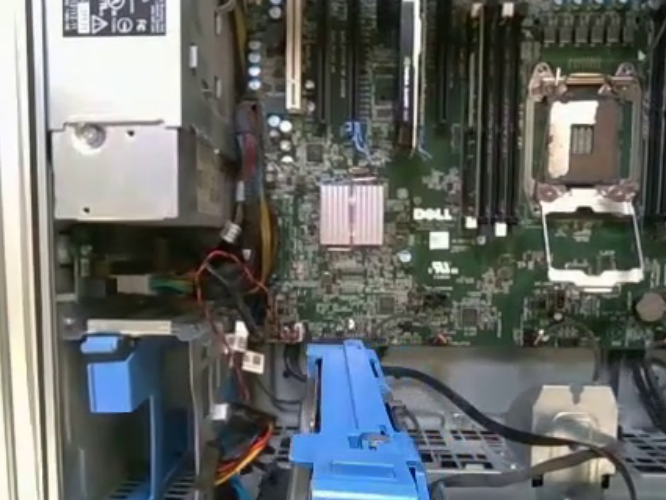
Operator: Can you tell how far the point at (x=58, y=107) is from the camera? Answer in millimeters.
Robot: approx. 304 millimeters
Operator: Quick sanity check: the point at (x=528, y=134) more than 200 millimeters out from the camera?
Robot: yes
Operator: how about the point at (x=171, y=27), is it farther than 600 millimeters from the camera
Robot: no
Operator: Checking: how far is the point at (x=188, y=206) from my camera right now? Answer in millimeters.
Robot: approx. 329 millimeters
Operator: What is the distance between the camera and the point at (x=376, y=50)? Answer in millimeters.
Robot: approx. 454 millimeters
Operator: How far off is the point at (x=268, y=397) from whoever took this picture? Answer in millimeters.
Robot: approx. 468 millimeters
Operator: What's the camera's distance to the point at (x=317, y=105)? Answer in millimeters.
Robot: approx. 452 millimeters
